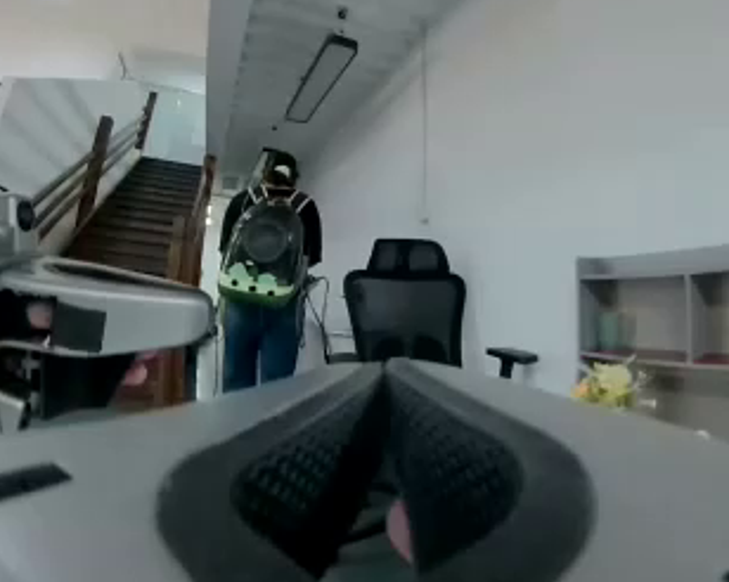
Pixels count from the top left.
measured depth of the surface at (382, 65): 2.3 metres
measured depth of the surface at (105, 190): 3.9 metres
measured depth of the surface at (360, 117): 2.8 metres
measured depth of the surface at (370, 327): 1.5 metres
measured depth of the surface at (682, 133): 0.7 metres
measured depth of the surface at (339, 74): 2.0 metres
